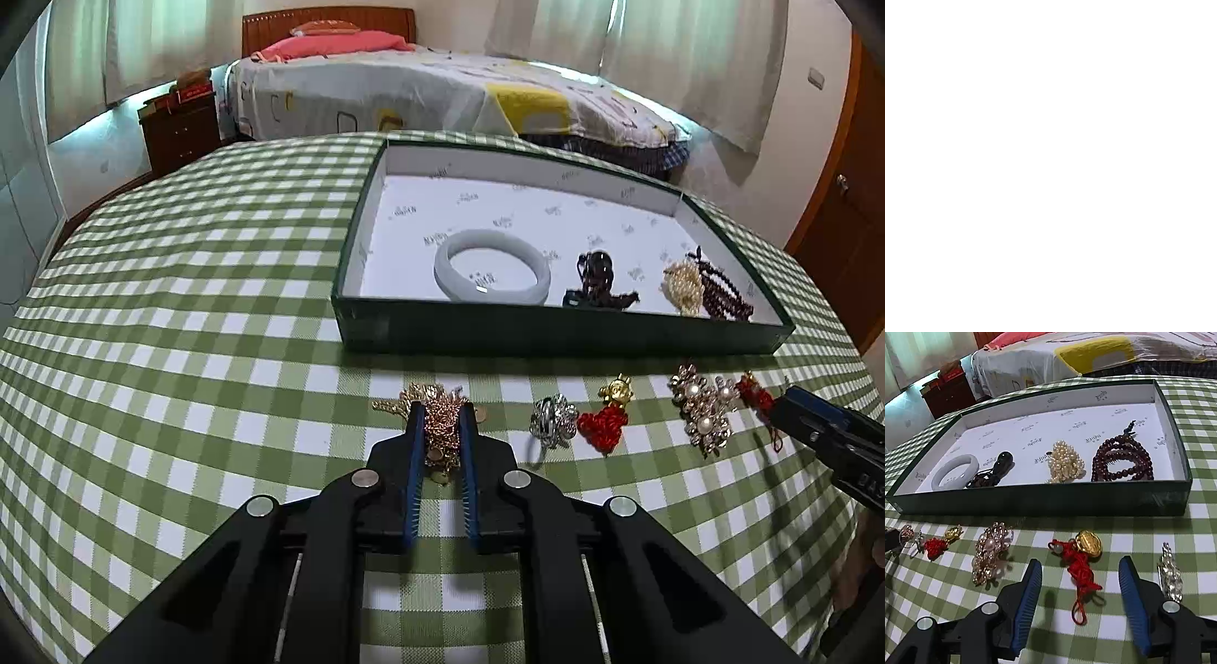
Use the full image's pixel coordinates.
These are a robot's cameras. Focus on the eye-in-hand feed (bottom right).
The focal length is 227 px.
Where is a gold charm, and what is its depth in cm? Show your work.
Pixel: (1087, 547)
Edge pixels: (1076, 535), (1102, 551)
Apparent size = √((1102 - 1076)² + (551 - 535)²) = 31 px
Physical size ≈ 2.0 cm
Distance from the camera = focal length · physical size / apparent size = 227 · 2.0 / 31 = 14.6 cm
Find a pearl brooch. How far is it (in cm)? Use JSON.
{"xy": [991, 551], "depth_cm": 14.8}
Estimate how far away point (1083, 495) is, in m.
0.152
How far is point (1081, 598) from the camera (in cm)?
12.6
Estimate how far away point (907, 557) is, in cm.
18.2
